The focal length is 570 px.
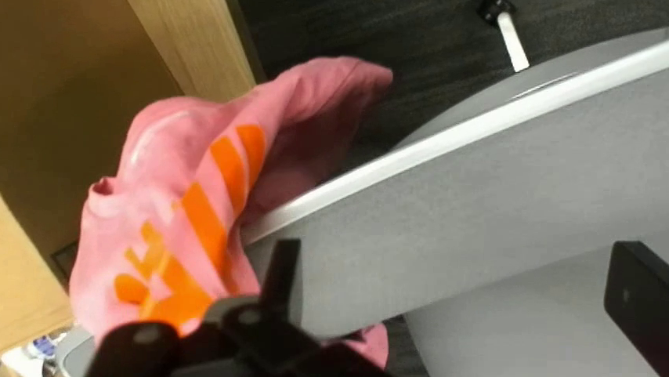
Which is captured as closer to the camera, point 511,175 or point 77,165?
point 511,175

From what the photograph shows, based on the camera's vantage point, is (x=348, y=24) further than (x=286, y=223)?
Yes

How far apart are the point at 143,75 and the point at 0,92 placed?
169mm

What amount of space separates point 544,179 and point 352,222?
77mm

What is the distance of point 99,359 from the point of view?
10.2 cm

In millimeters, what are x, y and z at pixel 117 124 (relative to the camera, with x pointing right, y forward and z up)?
(-194, 519, 58)

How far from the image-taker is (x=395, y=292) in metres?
0.246

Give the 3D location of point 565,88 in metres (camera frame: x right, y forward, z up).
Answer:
(0.083, 0.203, 0.036)

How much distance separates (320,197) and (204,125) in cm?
7.1

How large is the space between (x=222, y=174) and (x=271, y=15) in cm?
118.3

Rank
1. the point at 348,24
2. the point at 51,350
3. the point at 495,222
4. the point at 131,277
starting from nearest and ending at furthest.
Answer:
the point at 495,222 → the point at 131,277 → the point at 51,350 → the point at 348,24

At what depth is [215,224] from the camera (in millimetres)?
221

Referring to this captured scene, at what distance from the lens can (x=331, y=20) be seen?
1.305 m

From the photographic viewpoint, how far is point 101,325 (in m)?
0.261

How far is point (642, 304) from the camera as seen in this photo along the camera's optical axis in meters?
0.141

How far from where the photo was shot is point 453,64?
4.133ft

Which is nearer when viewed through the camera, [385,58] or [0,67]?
[0,67]

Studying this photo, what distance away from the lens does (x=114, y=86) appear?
21.16 inches

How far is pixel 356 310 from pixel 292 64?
1.173 metres

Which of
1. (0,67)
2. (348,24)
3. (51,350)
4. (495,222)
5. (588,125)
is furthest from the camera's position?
(348,24)

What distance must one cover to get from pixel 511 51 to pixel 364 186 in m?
0.991

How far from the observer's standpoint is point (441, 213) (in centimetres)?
22.6

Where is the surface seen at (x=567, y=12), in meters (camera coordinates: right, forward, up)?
(0.476, 1.158, 0.360)
